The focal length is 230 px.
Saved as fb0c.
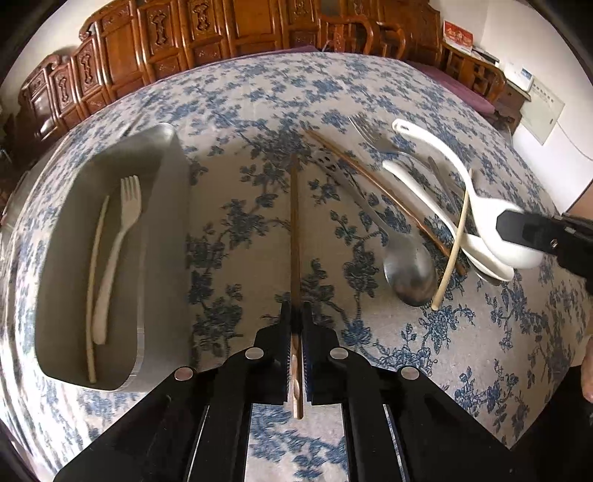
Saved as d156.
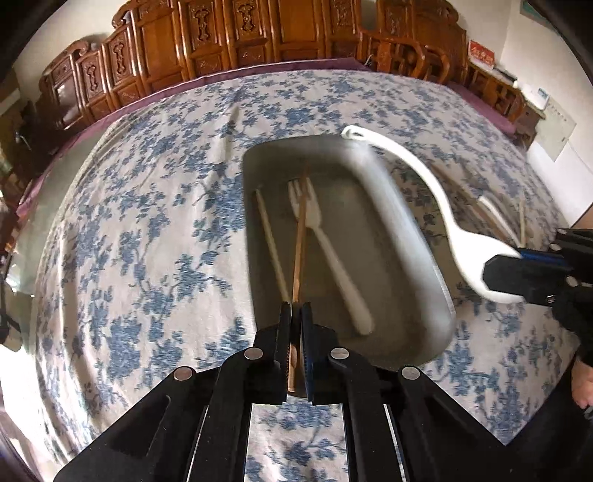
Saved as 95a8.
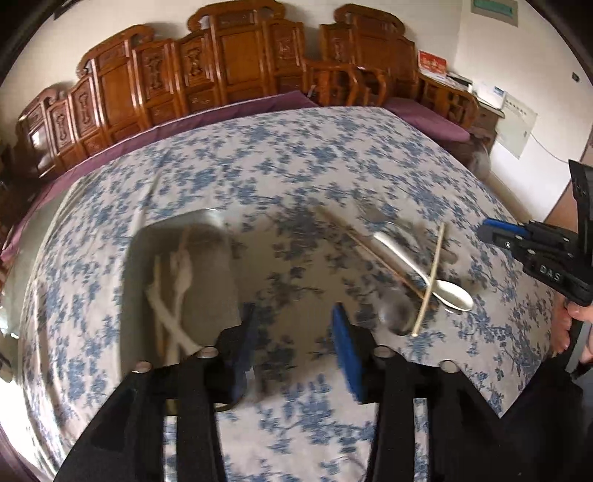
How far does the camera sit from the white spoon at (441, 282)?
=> 23.7 centimeters.
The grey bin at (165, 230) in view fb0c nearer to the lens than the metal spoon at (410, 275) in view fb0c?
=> Yes.
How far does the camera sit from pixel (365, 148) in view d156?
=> 20.0 centimeters.
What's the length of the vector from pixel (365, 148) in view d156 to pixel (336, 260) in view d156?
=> 11.4 centimeters.
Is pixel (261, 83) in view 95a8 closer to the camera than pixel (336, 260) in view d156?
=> No.
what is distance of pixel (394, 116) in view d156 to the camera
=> 33.0 centimeters.
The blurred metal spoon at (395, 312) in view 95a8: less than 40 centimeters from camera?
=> Yes.
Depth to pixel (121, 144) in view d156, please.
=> 32.9 centimeters.
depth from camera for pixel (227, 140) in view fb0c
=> 22.0 centimeters.
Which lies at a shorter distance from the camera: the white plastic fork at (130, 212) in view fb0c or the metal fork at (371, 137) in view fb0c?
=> The white plastic fork.
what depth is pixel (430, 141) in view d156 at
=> 29.6 centimeters.
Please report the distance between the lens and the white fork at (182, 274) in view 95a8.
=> 24.8 centimeters.
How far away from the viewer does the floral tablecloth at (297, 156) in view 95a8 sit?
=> 40.5 centimeters.
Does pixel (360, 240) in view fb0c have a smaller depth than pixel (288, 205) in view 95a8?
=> Yes.
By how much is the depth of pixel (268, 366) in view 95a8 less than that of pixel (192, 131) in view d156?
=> 11.9 centimeters.
